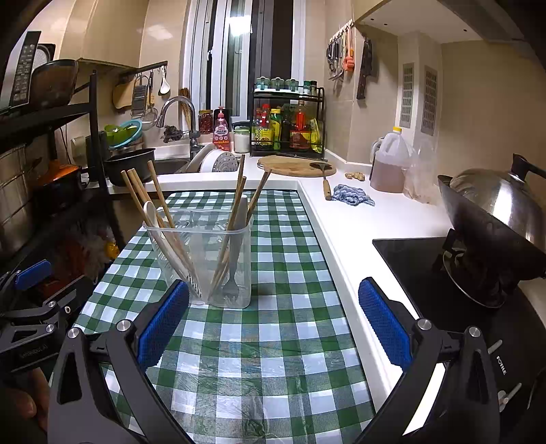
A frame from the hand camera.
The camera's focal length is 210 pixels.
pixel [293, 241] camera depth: 49.3 centimetres
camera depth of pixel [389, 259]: 34.5 centimetres
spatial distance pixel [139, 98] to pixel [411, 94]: 149.4 centimetres
